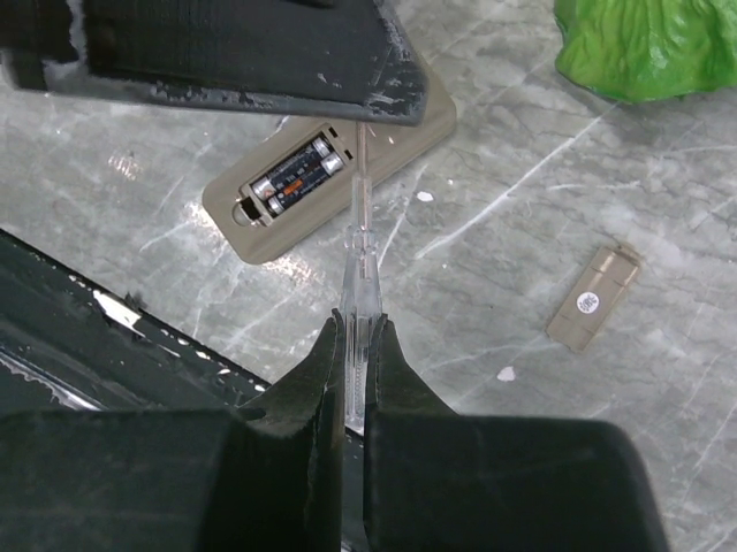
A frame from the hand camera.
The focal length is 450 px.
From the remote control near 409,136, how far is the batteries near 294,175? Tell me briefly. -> Looks like 0.059 m.
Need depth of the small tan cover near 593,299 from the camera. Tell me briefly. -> It's roughly 0.237 m from the lens.
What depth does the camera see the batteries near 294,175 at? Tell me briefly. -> About 0.223 m.
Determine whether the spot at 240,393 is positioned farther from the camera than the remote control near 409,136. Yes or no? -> Yes.
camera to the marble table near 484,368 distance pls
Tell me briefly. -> The camera is 0.248 m from the marble table near 484,368.
